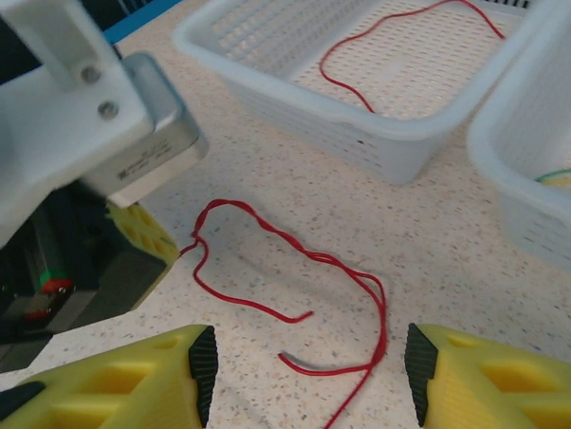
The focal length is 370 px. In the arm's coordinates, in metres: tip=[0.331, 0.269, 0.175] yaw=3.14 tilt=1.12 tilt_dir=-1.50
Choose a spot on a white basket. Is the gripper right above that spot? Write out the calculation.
White basket: pixel (429, 67)
Where the gripper would land: (351, 428)
Error right in the picture ≈ 0.107 m
Error up in the picture ≈ 0.323 m
Picture right, in the arm's axes = (cos(yaw), sin(yaw)) = (cos(3.14), sin(3.14)) = (-1.000, 0.002)
Picture up, in the arm's axes = (-sin(yaw), cos(yaw)) = (-0.002, -1.000)
Move = error right × picture right + error up × picture up = 0.107 × (-1.000, 0.002) + 0.323 × (-0.002, -1.000) = (-0.108, -0.323) m
New position = tip + move = (0.331, 0.269) + (-0.108, -0.323) = (0.223, -0.054) m
Distance to move = √((-0.108)² + (-0.323)²) = 0.341 m
Lined up (within 0.02 m)? 0.341 ≥ 0.02, so no
